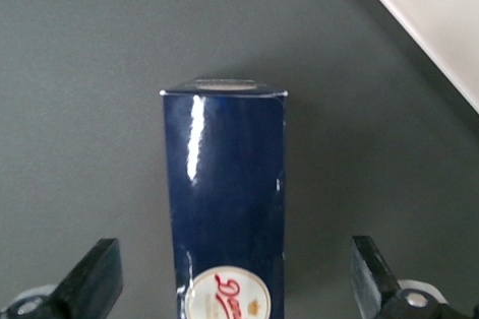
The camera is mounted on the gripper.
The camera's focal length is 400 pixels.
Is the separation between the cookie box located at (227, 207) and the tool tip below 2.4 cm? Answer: no
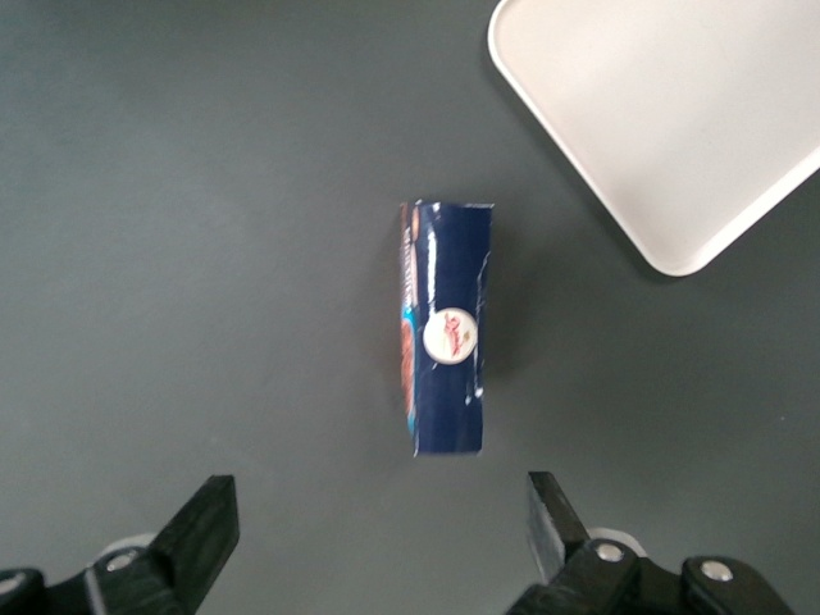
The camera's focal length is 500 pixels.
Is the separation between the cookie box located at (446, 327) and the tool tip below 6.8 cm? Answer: no
